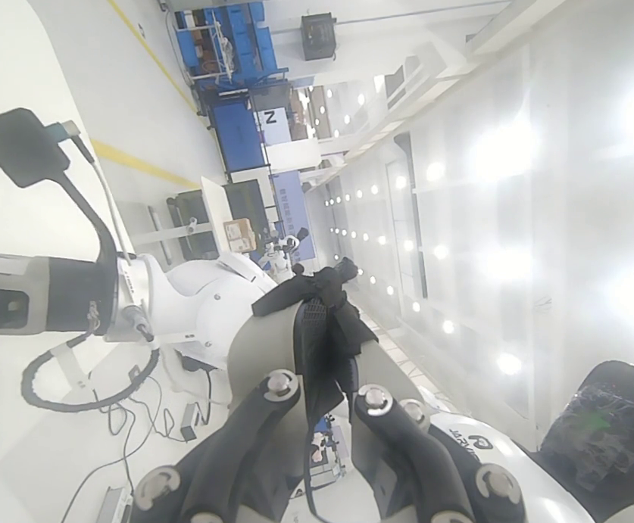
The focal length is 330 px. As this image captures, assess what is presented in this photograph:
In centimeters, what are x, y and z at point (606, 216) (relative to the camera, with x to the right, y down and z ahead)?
(322.2, -45.1, 368.1)

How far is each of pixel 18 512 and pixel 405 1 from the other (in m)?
6.738

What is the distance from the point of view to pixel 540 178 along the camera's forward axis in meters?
4.463

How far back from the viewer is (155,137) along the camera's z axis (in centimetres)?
357.9

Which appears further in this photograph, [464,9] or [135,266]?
[464,9]

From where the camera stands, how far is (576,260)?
156.48 inches

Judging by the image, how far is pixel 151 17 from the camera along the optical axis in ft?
15.353

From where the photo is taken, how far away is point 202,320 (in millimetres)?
293

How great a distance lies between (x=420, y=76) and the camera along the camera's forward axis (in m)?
6.209

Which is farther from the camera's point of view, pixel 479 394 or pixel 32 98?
pixel 479 394

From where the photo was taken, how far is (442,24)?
18.448 feet

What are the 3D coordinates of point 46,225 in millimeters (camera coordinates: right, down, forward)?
(-403, -44, 547)

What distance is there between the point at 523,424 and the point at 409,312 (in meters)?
3.118

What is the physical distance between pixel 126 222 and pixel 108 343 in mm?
2055

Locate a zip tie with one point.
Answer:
(332, 290)

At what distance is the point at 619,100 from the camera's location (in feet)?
12.053

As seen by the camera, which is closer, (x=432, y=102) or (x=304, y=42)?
(x=304, y=42)

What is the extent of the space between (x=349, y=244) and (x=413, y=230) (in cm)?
152.2
